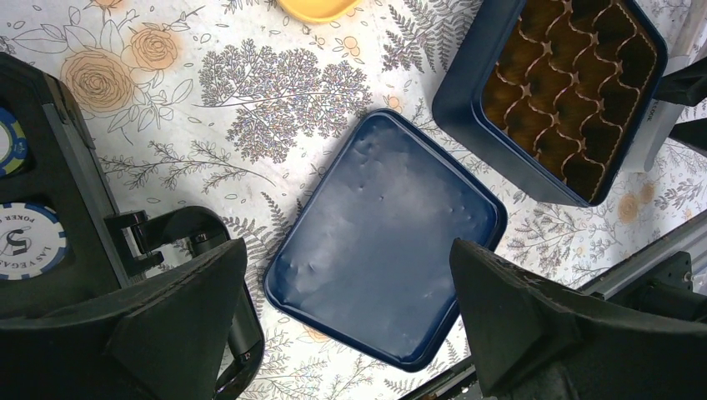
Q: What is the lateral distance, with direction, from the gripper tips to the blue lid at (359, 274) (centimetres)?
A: Right: 0.6 cm
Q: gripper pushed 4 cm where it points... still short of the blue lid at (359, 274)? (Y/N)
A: Y
